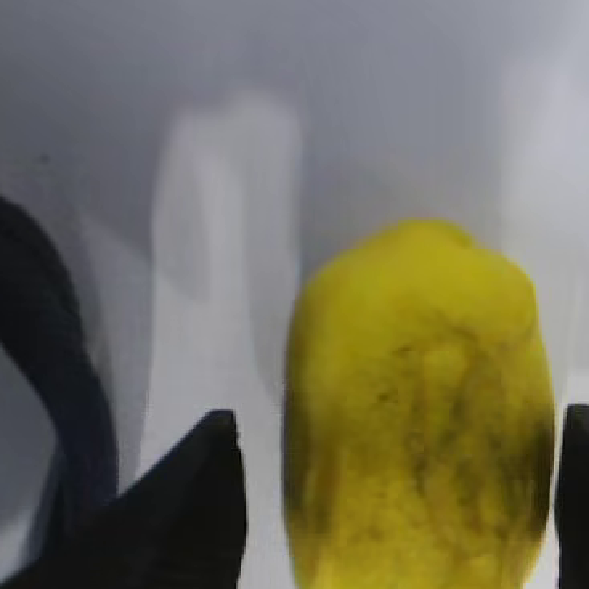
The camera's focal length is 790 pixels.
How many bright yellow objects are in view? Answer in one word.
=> One
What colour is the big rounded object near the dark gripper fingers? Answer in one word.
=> Yellow
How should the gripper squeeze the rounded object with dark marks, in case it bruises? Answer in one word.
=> Gently
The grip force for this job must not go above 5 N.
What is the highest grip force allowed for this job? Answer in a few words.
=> 5 N
Q: in the gripper's frame, how should the end effector translate to align with the spot at (419, 438) (centimetres)?
=> About 0.3 cm to the right and 1.1 cm up.
